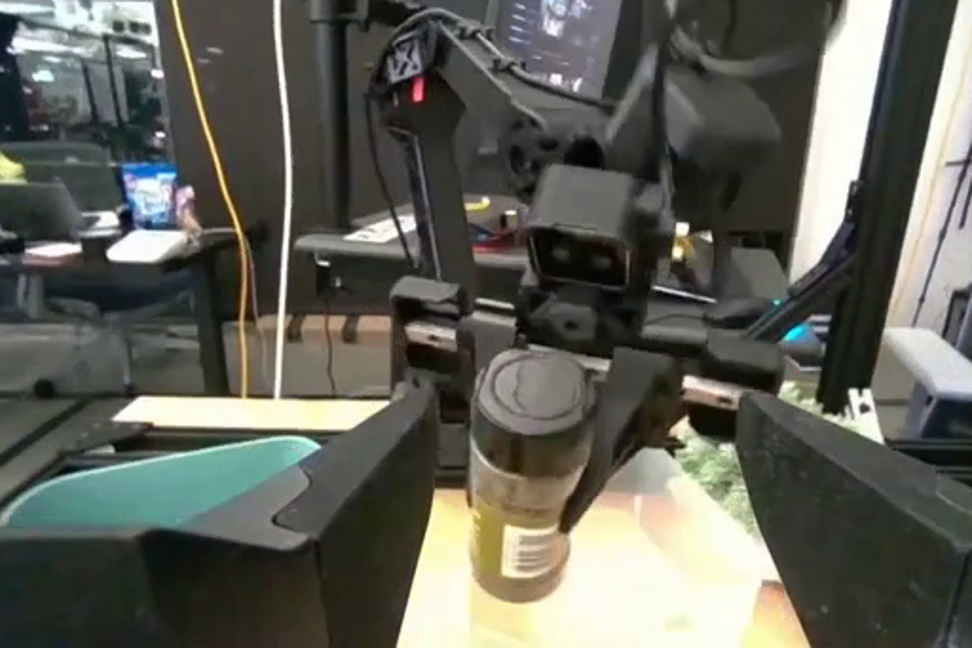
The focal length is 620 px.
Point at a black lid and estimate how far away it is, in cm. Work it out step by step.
Position in the image: (534, 384)
Edge pixels: (527, 476), (534, 352)
Apparent size = √((534 - 527)² + (476 - 352)²) = 124 px
True size ≈ 4.3 cm
Depth = focal length × true size / apparent size = 620 × 4.3 / 124 = 21.5 cm
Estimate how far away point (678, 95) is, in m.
0.28
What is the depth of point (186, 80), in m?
2.42
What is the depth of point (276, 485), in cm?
6.8
